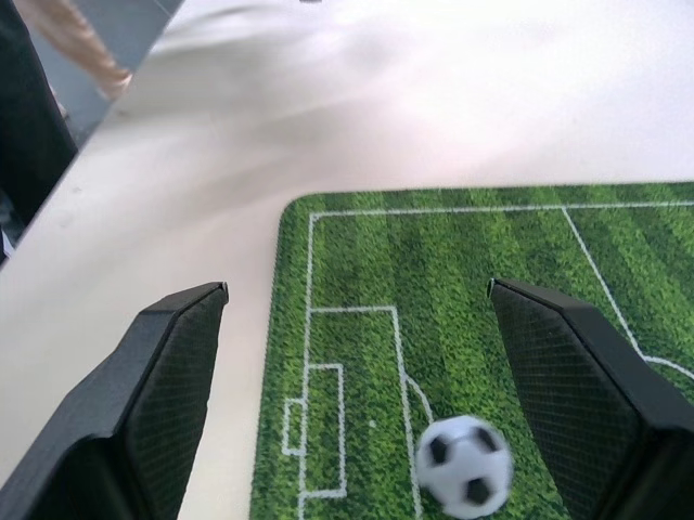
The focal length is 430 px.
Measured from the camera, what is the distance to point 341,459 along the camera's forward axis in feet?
0.383

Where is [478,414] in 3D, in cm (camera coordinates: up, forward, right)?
(-4.5, 12.3, 3.9)

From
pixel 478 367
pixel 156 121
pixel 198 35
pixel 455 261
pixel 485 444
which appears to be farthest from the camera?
pixel 198 35

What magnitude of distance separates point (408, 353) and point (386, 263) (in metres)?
0.037

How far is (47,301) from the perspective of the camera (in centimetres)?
15.5

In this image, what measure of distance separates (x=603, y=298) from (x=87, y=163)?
231mm

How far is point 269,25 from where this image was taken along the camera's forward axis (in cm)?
31.1

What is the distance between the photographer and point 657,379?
0.202ft

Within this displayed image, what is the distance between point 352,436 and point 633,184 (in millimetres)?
159

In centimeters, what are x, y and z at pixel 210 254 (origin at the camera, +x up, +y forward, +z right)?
(0.2, 16.7, -5.1)

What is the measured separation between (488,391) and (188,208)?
0.138 meters

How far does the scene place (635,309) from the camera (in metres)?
0.143

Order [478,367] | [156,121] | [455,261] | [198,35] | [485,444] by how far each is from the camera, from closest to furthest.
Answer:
[485,444]
[478,367]
[455,261]
[156,121]
[198,35]

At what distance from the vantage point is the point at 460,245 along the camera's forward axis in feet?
0.538

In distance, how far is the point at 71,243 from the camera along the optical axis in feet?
0.571

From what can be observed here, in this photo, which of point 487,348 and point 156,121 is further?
point 156,121

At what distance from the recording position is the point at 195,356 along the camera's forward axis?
0.262 ft

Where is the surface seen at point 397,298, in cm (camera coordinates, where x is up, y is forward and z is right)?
(-1.4, 15.0, 1.9)

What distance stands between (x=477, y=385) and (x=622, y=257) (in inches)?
3.12

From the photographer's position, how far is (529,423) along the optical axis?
0.086 meters

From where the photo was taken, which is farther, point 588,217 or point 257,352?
point 588,217

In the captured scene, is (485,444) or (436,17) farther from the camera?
(436,17)
